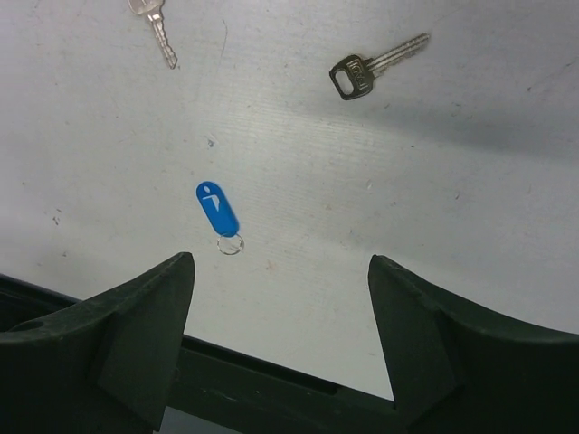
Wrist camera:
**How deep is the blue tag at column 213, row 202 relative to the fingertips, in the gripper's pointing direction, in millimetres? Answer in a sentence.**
Depth-wise, along the approach, the blue tag at column 213, row 202 lies in front of the fingers by 101 mm.

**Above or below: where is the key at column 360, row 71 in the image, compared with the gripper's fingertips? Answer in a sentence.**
The key at column 360, row 71 appears above the gripper's fingertips in the image.

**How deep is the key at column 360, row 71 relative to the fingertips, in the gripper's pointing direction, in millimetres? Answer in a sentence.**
Depth-wise, along the approach, the key at column 360, row 71 lies in front of the fingers by 107 mm.

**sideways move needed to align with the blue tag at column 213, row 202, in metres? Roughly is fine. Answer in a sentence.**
The left/right displacement of the blue tag at column 213, row 202 relative to the tool tip is 0.05 m left.

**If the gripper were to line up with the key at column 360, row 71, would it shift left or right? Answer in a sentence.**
To bring the tool in line with the key at column 360, row 71, nudge it right.

